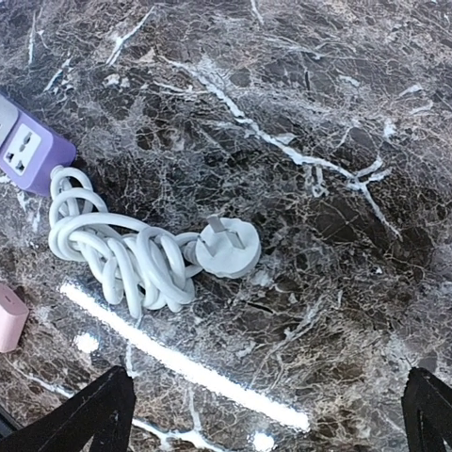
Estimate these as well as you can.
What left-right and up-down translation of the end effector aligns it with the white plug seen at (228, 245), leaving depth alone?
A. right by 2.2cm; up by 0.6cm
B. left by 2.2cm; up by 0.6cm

B. left by 2.2cm; up by 0.6cm

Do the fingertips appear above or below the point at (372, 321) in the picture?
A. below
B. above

A. below

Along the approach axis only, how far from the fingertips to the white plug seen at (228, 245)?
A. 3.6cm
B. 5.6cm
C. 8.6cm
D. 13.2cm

C. 8.6cm

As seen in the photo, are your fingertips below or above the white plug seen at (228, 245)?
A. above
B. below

B. below

